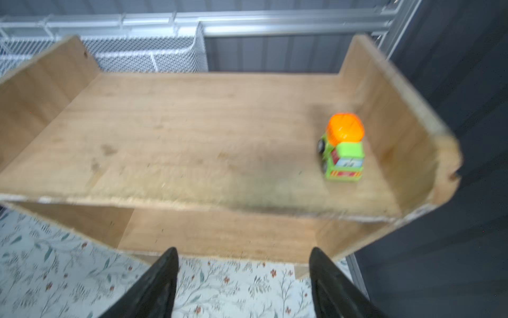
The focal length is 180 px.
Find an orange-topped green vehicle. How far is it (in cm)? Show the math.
Pixel: (339, 145)
Edges: (317, 147), (362, 147)
Size in pixels = 362 − 317 = 45 px
Real size ≈ 3.8 cm
Distance from the camera = focal length × real size / size in pixels = 180 × 3.8 / 45 = 15.2 cm
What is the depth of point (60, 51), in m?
0.226
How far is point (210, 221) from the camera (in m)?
0.358
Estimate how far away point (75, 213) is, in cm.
25.2
